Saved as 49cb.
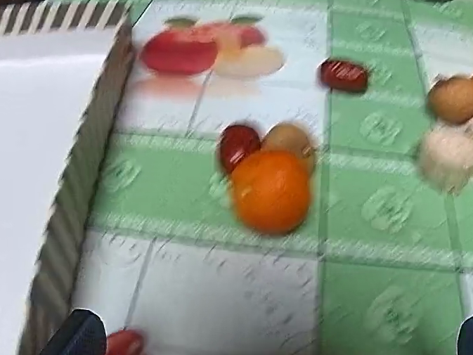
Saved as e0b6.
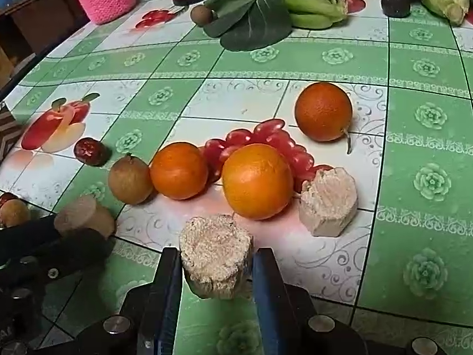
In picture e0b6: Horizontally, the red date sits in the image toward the left.
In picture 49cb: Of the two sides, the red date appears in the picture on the right.
